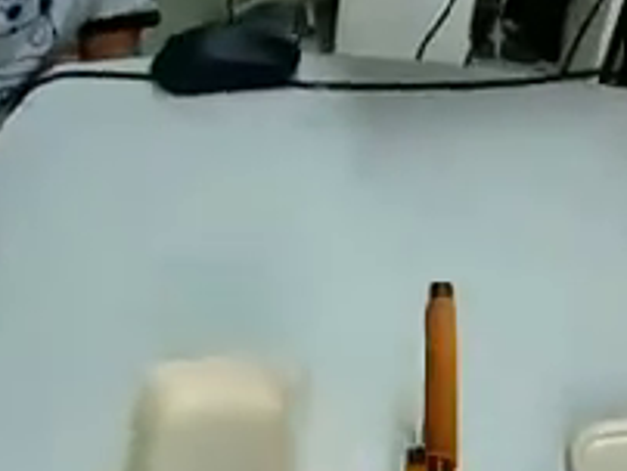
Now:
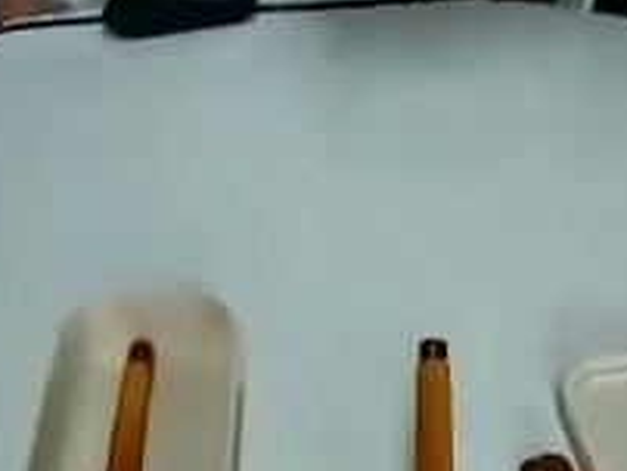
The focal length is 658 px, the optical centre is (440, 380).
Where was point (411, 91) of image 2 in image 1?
[440, 168]
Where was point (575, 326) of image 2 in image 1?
[582, 399]
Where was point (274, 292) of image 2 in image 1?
[323, 360]
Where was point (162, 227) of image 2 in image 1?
[219, 293]
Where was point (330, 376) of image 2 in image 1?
[373, 437]
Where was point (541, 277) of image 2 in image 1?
[554, 353]
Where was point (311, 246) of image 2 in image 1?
[354, 318]
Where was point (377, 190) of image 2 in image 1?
[411, 267]
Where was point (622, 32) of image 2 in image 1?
out of view
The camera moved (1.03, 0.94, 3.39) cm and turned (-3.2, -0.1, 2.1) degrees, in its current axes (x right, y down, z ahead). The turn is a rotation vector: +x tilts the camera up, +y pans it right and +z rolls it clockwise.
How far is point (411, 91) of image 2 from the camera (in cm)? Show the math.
Match in image 1: (440, 168)
Lens distortion: too large to triangulate
Estimated depth: about 30.3 cm
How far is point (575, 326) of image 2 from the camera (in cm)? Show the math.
Match in image 1: (582, 399)
Lens distortion: small
Corrected for the turn = (582, 399) rotated by (3.2, 0.1, -2.1) degrees = (583, 357)
Disparity in y = 357 - 326 = 31 px
Pixels from centre = 357 - 380 = -23 px
Depth = (focal length * move down - pixels from centre * move ahead) / disparity = (658 * 0.94 - (-23) * 3.39) / 31 = (618.52 - (-77.97)) / 31 = 696.49 / 31 = 22.5 cm
